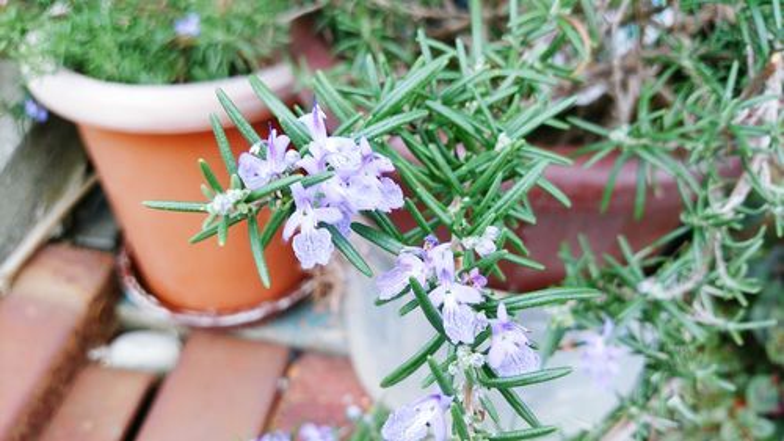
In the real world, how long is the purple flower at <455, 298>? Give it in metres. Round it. 0.02 metres end to end.
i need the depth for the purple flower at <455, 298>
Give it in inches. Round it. I'd say 11 inches.
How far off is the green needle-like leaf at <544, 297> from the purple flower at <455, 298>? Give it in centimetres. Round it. It comes to 3 centimetres.
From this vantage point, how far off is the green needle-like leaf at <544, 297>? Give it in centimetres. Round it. Close to 30 centimetres.
